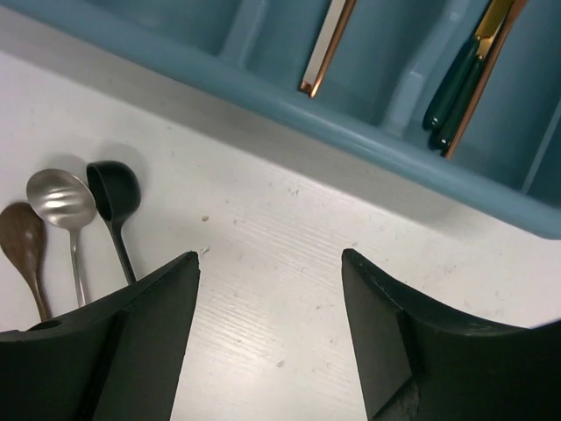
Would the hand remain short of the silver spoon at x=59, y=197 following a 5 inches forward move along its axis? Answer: nope
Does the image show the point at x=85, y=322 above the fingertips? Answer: Nope.
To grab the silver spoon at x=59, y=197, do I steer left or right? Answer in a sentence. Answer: To bring the tool in line with the silver spoon at x=59, y=197, nudge it left.
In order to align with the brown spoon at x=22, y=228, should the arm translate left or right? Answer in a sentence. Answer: Compared with the jaws, the brown spoon at x=22, y=228 is off to the left.
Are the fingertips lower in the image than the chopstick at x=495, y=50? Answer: Yep.
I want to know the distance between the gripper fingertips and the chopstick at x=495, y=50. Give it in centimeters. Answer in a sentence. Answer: The distance from the fingertips to the chopstick at x=495, y=50 is 28 centimeters.
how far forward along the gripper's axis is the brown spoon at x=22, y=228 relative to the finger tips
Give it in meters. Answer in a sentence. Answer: Looking down the gripper's axis, the fingertips are behind the brown spoon at x=22, y=228 by 0.08 meters.
